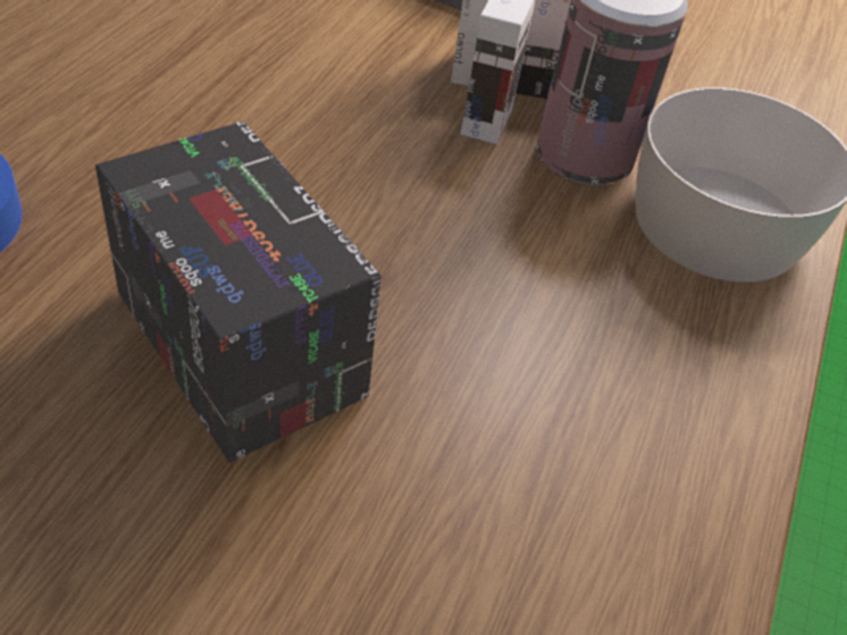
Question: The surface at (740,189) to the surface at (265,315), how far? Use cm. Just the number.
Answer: 36.9

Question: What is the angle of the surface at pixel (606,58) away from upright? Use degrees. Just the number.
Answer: 0

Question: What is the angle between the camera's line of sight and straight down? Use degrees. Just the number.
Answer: 43

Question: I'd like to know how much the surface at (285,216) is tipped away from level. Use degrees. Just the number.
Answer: 0

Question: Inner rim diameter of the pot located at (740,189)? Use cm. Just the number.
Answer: 12.1

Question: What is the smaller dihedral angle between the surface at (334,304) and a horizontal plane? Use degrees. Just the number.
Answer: 90

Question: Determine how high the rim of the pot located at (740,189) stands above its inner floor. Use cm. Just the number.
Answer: 5.6

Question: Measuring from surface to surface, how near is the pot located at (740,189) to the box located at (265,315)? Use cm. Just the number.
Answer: 20.6

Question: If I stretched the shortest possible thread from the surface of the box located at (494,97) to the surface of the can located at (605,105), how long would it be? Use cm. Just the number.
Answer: 2.5

